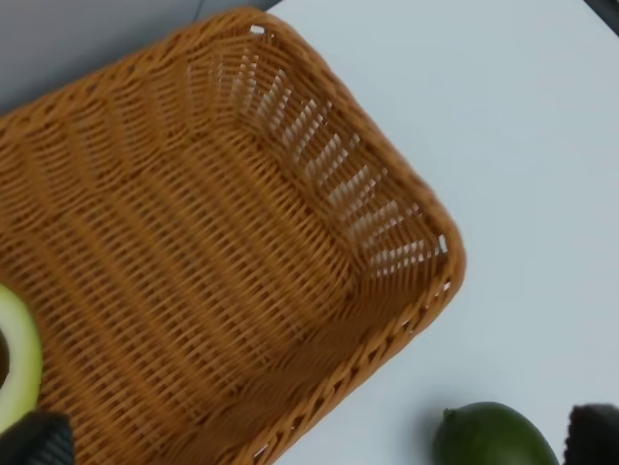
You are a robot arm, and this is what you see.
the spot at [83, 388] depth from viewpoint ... 390 mm
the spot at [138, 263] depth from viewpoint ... 429 mm
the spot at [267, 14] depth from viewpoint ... 437 mm
